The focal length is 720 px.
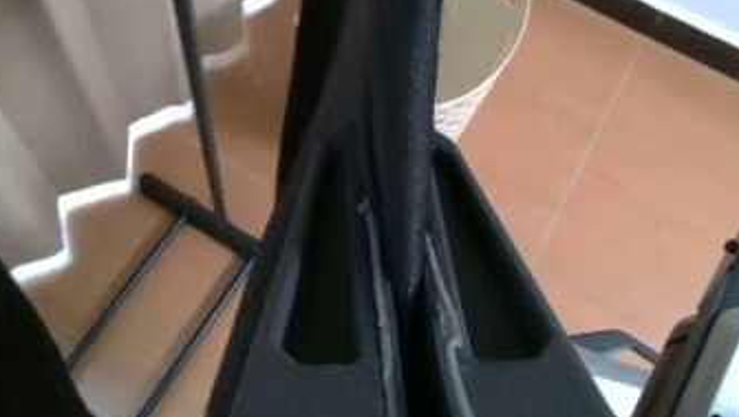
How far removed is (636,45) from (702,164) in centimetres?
32.3

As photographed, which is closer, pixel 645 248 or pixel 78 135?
pixel 78 135

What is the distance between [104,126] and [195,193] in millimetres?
247

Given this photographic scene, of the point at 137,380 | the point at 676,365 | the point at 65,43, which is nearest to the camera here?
the point at 676,365

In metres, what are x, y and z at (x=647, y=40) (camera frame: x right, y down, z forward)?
(0.648, -0.395, 1.687)

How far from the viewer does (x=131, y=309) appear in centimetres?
130.5

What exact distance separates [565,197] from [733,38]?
21.61 inches

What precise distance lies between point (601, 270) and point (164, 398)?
2.824 ft

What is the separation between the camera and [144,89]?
1.334m

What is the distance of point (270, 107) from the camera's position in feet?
4.987

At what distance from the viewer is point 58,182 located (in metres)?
1.277

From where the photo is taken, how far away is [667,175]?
5.057ft

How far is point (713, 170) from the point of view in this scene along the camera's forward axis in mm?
1556

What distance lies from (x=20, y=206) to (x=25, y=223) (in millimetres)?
47

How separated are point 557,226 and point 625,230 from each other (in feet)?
0.459

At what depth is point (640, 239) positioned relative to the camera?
4.828ft

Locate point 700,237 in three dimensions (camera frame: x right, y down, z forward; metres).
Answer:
(0.668, 0.056, 1.484)

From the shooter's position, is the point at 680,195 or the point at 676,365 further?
the point at 680,195

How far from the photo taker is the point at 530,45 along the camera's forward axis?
1.658 metres

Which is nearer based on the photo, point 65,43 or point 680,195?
point 65,43

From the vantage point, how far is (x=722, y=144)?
62.41 inches

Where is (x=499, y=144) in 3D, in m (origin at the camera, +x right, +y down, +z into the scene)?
(0.275, -0.139, 1.541)

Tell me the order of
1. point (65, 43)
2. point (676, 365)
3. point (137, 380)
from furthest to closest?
point (137, 380) → point (65, 43) → point (676, 365)
